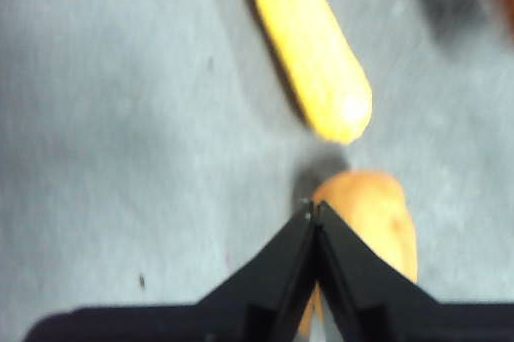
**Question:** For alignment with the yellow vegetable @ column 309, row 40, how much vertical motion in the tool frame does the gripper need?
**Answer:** 2.5 cm up

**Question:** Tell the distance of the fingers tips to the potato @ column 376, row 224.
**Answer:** 10.7 cm

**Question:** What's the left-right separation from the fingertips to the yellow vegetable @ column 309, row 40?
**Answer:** 0.3 cm to the left

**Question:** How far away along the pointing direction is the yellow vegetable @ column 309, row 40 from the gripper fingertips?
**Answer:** 15.2 cm

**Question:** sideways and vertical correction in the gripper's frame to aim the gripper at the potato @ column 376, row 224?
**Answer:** 3.1 cm to the right, 5.7 cm down

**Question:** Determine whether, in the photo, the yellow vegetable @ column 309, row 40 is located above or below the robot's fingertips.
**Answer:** above

